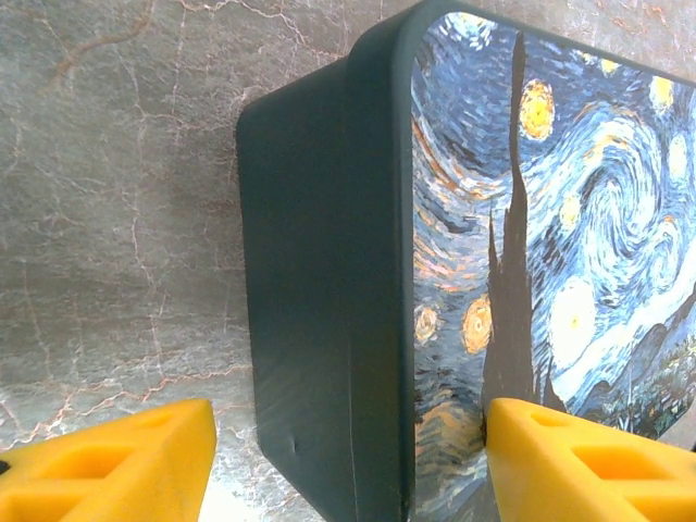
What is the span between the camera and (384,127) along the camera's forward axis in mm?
72

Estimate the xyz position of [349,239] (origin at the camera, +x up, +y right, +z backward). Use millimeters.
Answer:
(4, 1, -84)

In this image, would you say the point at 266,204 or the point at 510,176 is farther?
the point at 266,204

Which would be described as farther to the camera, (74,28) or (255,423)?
(255,423)

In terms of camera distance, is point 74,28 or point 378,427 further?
point 74,28

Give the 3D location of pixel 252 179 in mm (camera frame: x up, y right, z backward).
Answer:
(23, -25, -121)

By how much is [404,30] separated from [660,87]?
0.340 feet

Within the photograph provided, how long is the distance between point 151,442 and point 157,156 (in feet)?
0.25

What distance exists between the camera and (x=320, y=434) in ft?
0.34

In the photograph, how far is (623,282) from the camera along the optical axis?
126 mm

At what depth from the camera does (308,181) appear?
9.5cm

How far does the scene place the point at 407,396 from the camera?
0.251ft

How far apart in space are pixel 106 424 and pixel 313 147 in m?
0.07

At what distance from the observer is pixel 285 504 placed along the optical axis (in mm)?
154

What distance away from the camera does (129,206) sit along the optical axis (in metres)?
0.11

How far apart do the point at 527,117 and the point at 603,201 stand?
0.04m

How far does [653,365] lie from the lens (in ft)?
0.48

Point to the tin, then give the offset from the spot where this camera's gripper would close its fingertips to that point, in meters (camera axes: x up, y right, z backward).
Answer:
(326, 272), offset (0.032, -0.005, 0.001)
